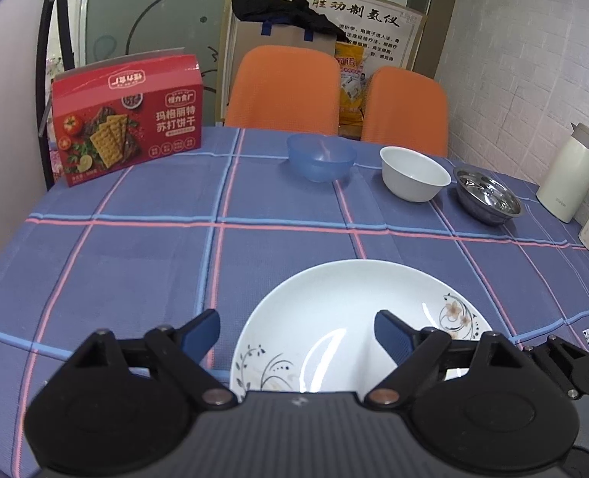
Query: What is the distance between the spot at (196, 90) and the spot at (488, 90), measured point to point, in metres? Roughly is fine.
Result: Roughly 1.10 metres.
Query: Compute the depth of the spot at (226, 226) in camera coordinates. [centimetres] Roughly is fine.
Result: Its depth is about 29 centimetres.
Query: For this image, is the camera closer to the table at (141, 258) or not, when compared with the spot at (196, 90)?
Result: Yes.
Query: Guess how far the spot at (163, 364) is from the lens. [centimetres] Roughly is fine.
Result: Roughly 7 centimetres.
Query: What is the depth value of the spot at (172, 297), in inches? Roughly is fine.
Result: Its depth is about 9 inches.
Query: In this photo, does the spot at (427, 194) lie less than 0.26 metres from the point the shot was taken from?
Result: No.
